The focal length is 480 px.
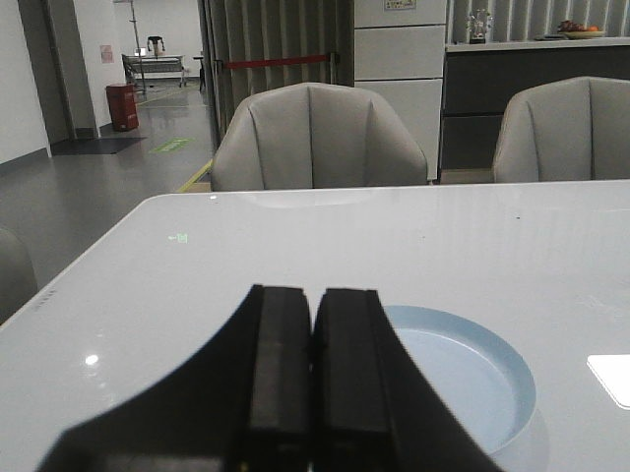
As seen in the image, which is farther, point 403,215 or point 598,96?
point 598,96

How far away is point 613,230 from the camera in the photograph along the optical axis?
2.182ft

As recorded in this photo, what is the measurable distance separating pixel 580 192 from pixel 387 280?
0.468 meters

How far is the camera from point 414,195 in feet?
2.775

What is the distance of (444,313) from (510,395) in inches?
3.98

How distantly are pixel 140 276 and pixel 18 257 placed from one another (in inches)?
9.71

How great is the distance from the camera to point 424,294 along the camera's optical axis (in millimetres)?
522

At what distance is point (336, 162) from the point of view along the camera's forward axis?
1151 mm

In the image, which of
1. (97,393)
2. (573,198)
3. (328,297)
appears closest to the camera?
(328,297)

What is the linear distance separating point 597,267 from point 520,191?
297 millimetres

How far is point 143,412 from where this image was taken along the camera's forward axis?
0.069 metres

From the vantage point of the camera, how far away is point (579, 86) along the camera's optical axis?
1.061 metres

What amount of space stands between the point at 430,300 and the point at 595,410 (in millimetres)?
183

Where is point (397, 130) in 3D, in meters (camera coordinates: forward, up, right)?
(1.101, 0.191, 0.185)

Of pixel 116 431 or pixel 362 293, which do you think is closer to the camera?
pixel 116 431

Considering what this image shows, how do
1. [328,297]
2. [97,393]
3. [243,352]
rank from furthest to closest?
[97,393]
[328,297]
[243,352]

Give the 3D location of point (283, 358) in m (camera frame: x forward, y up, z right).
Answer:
(0.087, -0.026, -0.006)

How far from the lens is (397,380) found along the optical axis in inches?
3.26

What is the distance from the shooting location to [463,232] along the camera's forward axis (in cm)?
67.7

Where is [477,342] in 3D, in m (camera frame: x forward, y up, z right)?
(0.432, -0.114, 0.144)

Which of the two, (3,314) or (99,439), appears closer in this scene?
(99,439)

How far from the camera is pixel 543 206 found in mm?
763

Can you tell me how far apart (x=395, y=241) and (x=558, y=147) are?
58.8 cm
